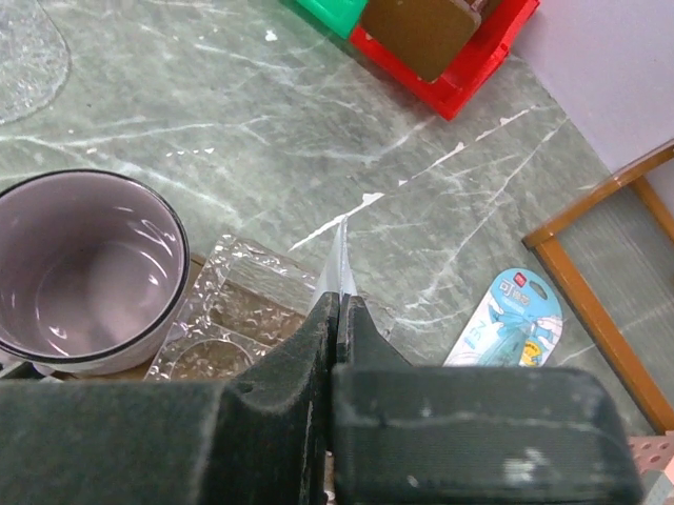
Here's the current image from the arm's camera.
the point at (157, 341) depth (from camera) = 8 inches
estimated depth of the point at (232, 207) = 14 inches
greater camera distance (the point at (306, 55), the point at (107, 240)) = the point at (306, 55)
